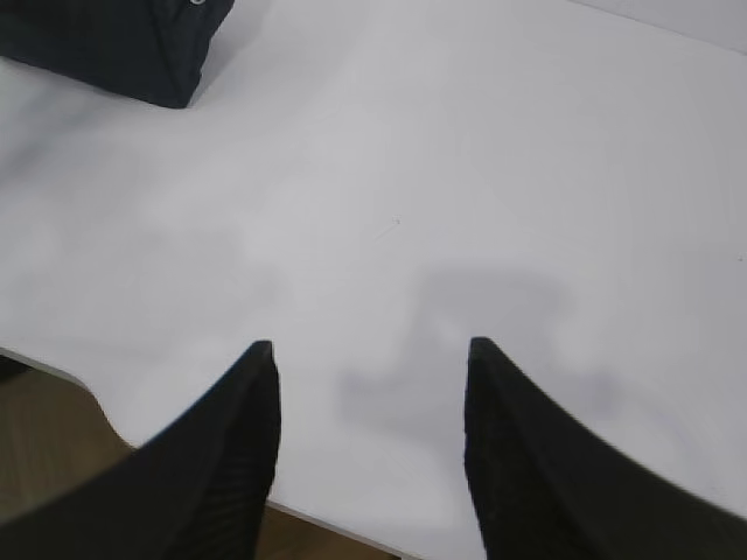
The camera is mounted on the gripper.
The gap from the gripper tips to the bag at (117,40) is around 0.394 m.
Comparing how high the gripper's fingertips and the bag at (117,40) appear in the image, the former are lower.
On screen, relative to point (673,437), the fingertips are higher.
